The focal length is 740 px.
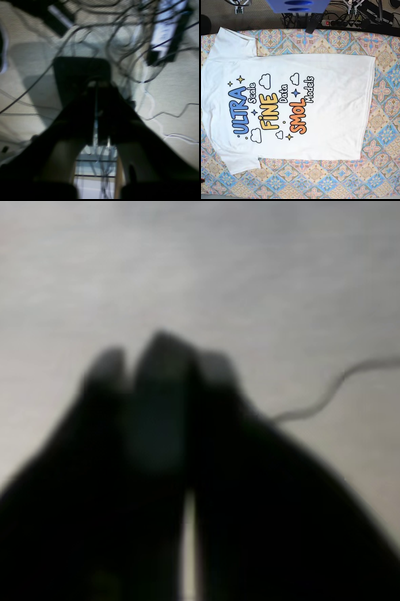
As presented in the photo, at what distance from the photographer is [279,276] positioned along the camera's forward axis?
33.8 centimetres

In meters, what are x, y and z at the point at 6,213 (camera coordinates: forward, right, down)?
(0.303, -0.079, -0.075)

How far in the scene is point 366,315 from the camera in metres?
0.356

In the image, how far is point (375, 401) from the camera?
385 mm

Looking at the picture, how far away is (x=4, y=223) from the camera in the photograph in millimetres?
305

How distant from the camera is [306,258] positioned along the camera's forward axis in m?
0.335

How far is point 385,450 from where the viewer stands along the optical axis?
1.330ft

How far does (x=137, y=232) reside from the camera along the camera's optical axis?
316 millimetres

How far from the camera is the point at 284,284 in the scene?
1.116ft

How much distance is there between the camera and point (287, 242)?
1.080 feet
